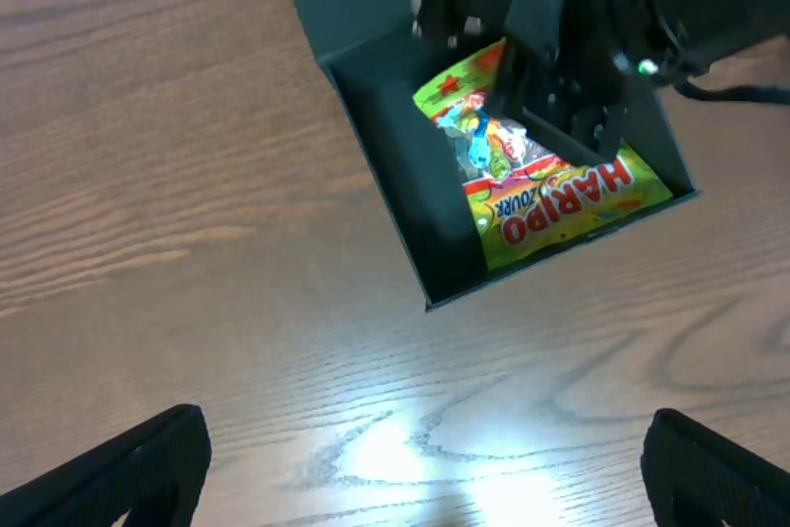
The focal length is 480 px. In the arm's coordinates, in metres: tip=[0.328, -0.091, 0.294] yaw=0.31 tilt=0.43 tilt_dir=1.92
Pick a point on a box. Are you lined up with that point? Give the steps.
Box: at (378, 63)
Going straight down, the gripper lands at: (426, 294)
Offset right in the image: about -0.036 m
Offset up in the image: about 0.171 m
Image right, in the arm's axes = (cos(yaw), sin(yaw)) = (cos(0.31), sin(0.31)) = (0.952, 0.305)
Image up, in the arm's axes = (-sin(yaw), cos(yaw)) = (-0.305, 0.952)
Move = offset right * image right + offset up * image up = -0.036 * (0.952, 0.305) + 0.171 * (-0.305, 0.952) = (-0.086, 0.152) m
Goal = tip + move = (0.328, -0.091) + (-0.086, 0.152) = (0.242, 0.061) m
Length of the move = sqrt((-0.086)^2 + 0.152^2) = 0.175 m
Lined up (within 0.02 m)? 0.175 >= 0.02, so no
